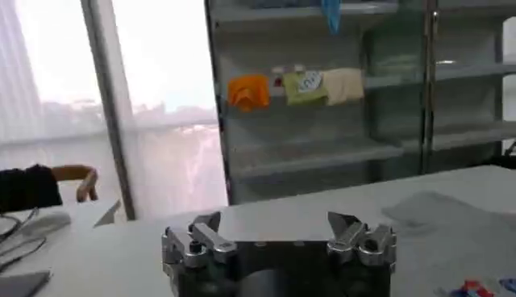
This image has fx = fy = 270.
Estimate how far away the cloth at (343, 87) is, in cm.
127.4
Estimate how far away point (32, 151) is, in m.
1.686
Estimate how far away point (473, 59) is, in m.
1.807
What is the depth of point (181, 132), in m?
1.758
